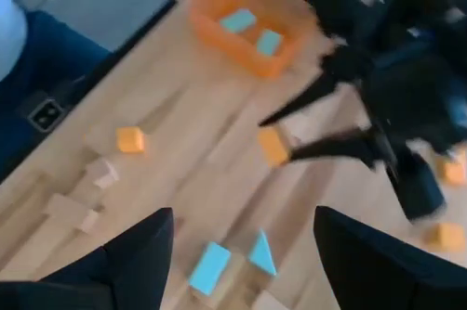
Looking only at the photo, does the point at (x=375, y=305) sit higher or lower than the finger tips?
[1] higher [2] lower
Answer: 2
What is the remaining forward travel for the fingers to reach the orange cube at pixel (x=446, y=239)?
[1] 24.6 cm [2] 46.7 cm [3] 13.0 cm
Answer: 1
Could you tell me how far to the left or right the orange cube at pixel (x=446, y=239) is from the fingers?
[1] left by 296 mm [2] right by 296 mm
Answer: 2
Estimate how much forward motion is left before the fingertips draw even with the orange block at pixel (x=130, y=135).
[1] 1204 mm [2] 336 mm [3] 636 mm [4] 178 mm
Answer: 2
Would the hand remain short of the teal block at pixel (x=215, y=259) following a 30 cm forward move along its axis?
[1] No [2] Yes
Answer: 1
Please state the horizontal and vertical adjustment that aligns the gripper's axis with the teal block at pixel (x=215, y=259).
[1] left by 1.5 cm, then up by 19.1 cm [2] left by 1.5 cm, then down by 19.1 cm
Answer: 2
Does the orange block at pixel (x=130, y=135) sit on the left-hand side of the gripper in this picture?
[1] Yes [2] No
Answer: 1
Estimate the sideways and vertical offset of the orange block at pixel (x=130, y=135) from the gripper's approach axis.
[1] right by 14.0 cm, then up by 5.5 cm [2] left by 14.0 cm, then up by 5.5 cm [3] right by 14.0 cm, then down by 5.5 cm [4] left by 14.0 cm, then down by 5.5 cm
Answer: 4
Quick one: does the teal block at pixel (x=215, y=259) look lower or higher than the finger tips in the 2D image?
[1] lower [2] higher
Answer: 1
